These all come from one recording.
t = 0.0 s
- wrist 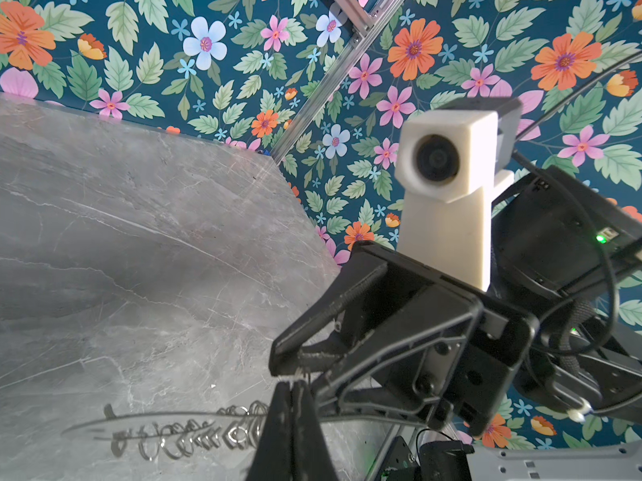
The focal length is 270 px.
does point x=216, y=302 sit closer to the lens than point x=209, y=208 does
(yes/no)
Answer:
Yes.
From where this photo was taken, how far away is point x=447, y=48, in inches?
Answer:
24.7
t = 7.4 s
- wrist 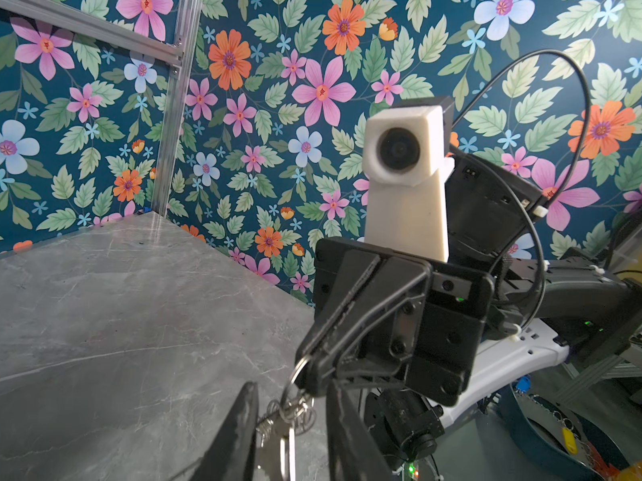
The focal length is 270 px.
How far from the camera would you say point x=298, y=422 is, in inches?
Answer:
3.9
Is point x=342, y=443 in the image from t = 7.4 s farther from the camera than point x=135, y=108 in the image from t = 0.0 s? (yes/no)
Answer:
No.
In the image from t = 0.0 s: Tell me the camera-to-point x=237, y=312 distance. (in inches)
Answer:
16.9
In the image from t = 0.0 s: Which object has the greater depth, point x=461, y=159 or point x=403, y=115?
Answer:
point x=403, y=115
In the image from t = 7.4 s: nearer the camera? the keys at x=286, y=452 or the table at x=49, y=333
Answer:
keys
